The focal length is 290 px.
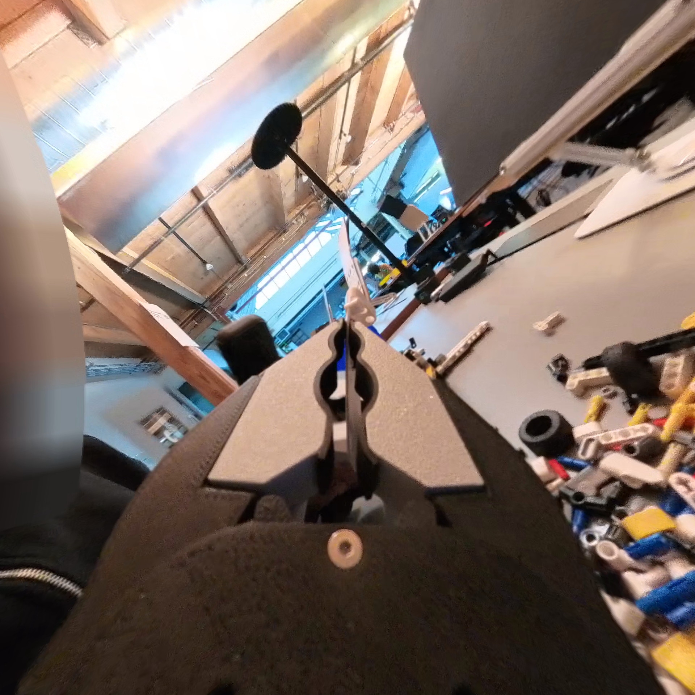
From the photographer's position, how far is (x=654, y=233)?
27.8cm

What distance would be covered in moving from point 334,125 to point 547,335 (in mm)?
5874

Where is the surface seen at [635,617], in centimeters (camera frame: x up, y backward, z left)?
(-9.7, -10.5, -10.4)

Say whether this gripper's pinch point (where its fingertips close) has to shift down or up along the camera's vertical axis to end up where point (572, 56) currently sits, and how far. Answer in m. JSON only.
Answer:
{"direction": "up", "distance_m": 0.265}

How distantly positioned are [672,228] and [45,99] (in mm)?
2664

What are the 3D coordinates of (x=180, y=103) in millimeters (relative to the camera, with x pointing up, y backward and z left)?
(1892, -2260, 1292)

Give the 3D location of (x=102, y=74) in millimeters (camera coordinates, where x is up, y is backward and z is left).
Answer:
(1538, -1644, 1383)

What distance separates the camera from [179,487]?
0.06 meters

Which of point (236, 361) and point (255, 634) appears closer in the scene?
point (255, 634)

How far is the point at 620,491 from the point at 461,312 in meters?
0.46

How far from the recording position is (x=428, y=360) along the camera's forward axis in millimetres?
428

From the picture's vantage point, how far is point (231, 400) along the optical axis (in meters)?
0.09

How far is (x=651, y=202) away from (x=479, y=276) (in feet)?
1.13

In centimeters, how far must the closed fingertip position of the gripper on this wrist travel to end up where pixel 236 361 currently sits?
14.0

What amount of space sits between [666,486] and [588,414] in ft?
0.21

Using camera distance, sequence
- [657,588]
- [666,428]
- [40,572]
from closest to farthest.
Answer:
1. [657,588]
2. [666,428]
3. [40,572]

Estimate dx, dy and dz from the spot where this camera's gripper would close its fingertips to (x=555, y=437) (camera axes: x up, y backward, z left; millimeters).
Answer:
(-70, -27, -128)

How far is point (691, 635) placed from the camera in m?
0.10

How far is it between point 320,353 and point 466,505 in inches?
2.57

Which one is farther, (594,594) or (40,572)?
(40,572)

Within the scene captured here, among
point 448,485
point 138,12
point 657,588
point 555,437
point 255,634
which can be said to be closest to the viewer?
point 255,634

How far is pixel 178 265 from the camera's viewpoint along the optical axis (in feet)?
15.92

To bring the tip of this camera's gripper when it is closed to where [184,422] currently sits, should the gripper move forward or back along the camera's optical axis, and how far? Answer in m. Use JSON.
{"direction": "forward", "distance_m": 4.762}

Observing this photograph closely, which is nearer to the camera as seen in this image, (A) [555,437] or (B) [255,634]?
(B) [255,634]

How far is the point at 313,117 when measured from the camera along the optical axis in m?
4.67

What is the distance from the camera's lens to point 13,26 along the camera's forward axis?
5.573ft

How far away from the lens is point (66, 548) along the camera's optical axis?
0.750 feet
